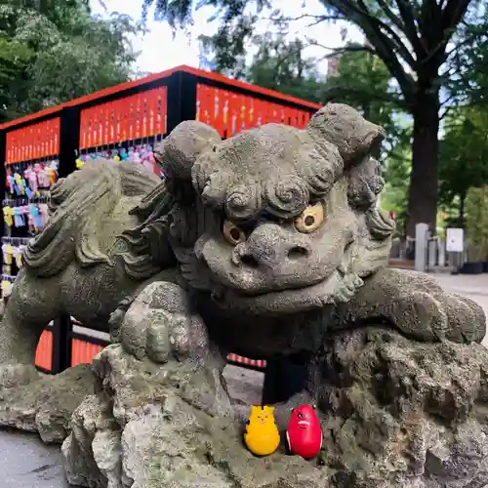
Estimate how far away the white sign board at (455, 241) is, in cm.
897.7
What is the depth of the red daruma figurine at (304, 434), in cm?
112.8
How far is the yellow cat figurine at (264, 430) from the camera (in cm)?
112.2
